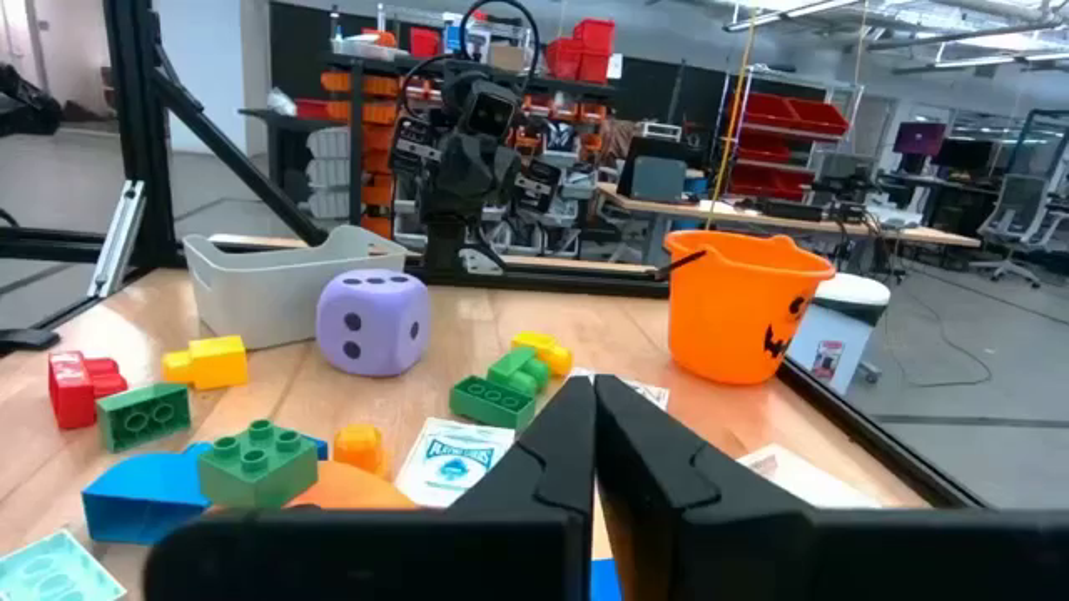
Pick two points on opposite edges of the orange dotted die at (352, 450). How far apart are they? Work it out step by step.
Real size ≈ 2.8 cm
Edge pixels: (333, 450), (383, 450)
Apparent size = 383 - 333 = 50 px
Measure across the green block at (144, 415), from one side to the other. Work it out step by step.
Real size ≈ 3.6 cm
Edge pixels: (136, 389), (151, 439)
Apparent size = √((151 - 136)² + (439 - 389)²) = 52 px
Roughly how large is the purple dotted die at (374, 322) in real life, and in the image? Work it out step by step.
Real size ≈ 9.8 cm
Edge pixels: (316, 322), (428, 322)
Apparent size = 428 - 316 = 112 px
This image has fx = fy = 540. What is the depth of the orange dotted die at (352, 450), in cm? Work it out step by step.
Depth = focal length · real size / apparent size = 540 · 2.8 / 50 = 30.2 cm
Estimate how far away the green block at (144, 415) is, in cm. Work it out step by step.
Depth = focal length · real size / apparent size = 540 · 3.6 / 52 = 37.4 cm
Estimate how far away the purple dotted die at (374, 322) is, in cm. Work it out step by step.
Depth = focal length · real size / apparent size = 540 · 9.8 / 112 = 47.2 cm
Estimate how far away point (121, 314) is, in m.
0.54
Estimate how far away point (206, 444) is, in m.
0.32
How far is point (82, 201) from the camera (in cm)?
322.5
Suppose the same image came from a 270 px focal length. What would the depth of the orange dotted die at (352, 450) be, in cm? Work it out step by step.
Depth = focal length · real size / apparent size = 270 · 2.8 / 50 = 15.1 cm
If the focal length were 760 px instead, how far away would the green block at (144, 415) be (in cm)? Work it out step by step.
Depth = focal length · real size / apparent size = 760 · 3.6 / 52 = 52.6 cm
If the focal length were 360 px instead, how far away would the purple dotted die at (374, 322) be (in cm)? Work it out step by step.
Depth = focal length · real size / apparent size = 360 · 9.8 / 112 = 31.5 cm
